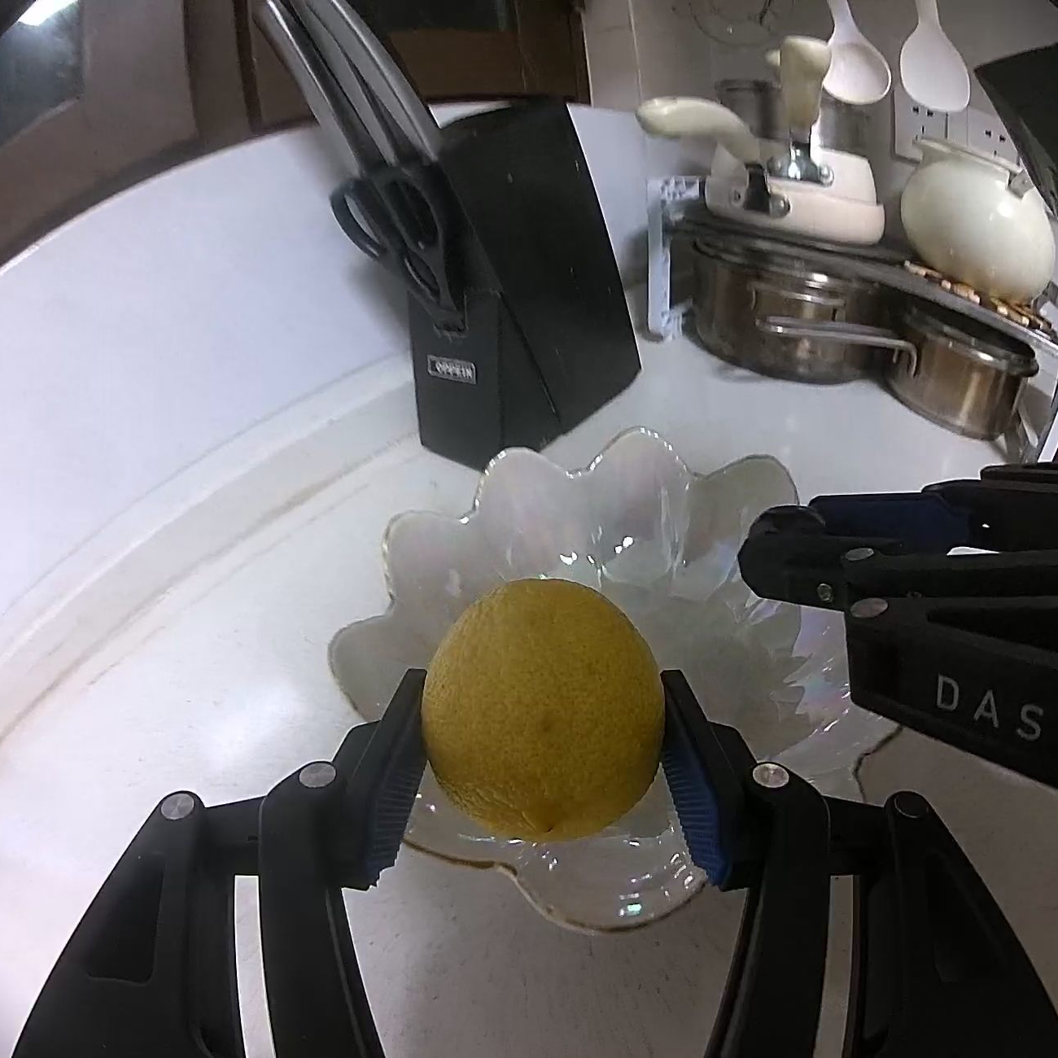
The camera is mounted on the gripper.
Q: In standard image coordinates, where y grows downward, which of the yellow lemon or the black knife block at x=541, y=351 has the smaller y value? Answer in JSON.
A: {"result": "the black knife block"}
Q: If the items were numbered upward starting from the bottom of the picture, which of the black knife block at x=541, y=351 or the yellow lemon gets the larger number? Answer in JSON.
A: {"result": "the black knife block"}
